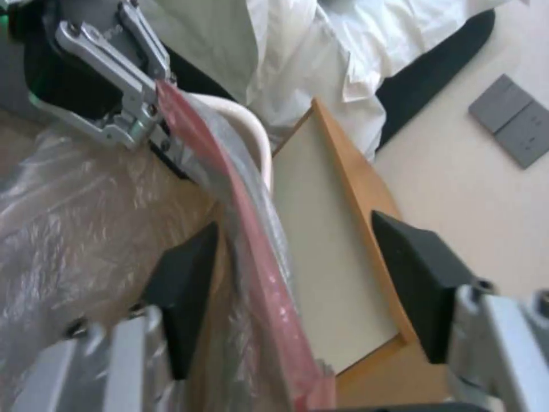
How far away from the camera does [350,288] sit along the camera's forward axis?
39.3 cm

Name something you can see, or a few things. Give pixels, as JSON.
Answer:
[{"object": "red band", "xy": [268, 287]}]

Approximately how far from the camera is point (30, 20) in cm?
12.9

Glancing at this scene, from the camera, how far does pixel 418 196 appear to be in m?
0.709

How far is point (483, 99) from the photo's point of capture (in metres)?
0.659

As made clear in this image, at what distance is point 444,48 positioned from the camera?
698 millimetres

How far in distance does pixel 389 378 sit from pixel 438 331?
0.355 metres

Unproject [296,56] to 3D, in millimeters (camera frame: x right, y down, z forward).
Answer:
(49, -248, 597)

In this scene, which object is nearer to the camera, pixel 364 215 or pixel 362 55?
pixel 364 215

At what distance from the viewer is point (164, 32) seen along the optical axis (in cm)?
47.4

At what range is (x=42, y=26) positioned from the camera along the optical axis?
12.6cm

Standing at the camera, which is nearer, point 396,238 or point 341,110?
point 396,238

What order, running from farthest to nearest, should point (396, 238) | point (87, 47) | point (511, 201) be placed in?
point (511, 201) → point (87, 47) → point (396, 238)

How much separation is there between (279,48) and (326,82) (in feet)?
0.725

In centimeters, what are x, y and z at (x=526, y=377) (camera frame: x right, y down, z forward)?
(5.1, 2.5, 5.5)

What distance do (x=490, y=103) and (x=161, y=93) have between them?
2.516ft

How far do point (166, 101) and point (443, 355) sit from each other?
0.499 feet

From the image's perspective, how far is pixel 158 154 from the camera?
18.1 cm
